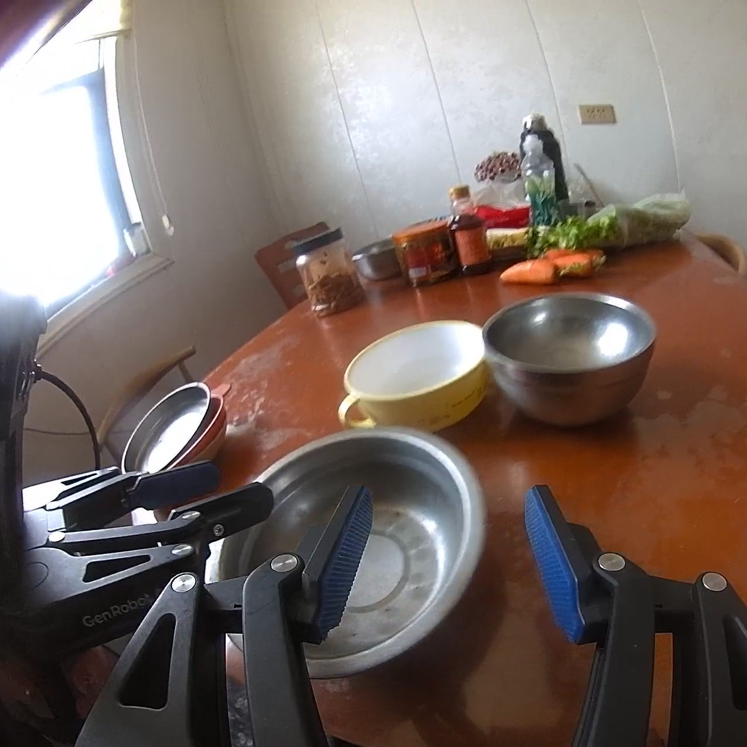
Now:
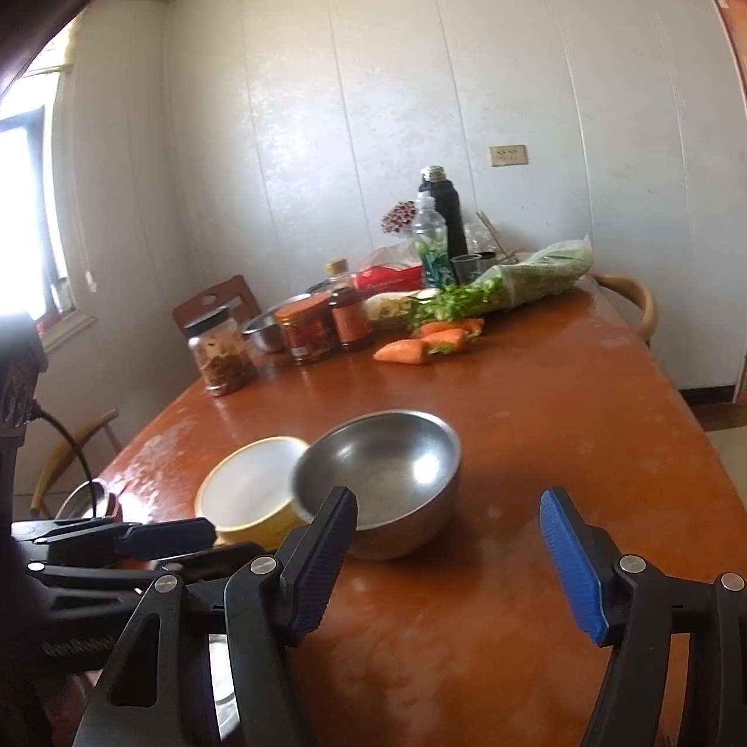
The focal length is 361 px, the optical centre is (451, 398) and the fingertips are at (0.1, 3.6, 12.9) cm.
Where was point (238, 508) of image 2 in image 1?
[397, 384]
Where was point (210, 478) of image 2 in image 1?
[356, 361]
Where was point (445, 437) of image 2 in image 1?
[633, 316]
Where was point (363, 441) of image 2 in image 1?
[549, 313]
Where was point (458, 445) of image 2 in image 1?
[649, 323]
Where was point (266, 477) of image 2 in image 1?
[422, 361]
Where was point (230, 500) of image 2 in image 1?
[384, 379]
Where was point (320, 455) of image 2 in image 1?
[504, 322]
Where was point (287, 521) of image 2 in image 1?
[469, 389]
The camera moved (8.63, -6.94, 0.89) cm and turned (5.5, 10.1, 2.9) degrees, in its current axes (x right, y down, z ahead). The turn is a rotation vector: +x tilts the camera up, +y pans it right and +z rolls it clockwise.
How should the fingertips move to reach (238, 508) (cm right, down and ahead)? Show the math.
Same point in image 1: (397, 384)
Lens distortion: too large to triangulate
Estimated depth ≈ 27.3 cm
Right of the camera ≈ -19.1 cm
Down from the camera ≈ 9.8 cm
Offset = (right, down, depth) - fingertips = (-19.1, 9.8, 27.3) - (0.1, 3.6, 12.9) = (-19.2, 6.2, 14.4) cm
Would closing now pinch that exact spot? no
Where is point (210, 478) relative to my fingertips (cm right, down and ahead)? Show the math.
Same point in image 1: (356, 361)
Lens distortion: too large to triangulate
Estimated depth ≈ 26.4 cm
Right of the camera ≈ -21.4 cm
Down from the camera ≈ 7.1 cm
Offset = (right, down, depth) - fingertips = (-21.4, 7.1, 26.4) - (0.1, 3.6, 12.9) = (-21.5, 3.5, 13.5) cm
Would closing now pinch that exact spot? no
